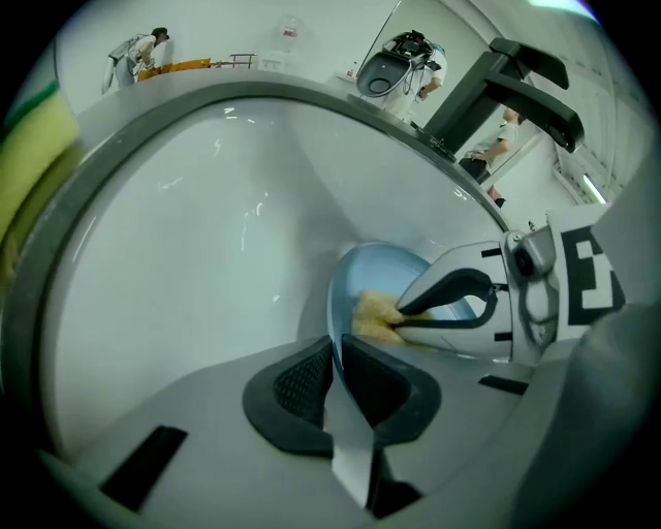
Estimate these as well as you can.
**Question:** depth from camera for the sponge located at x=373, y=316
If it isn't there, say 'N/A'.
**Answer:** 5.6 inches

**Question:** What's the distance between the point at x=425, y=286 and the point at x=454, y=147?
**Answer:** 7.1 inches

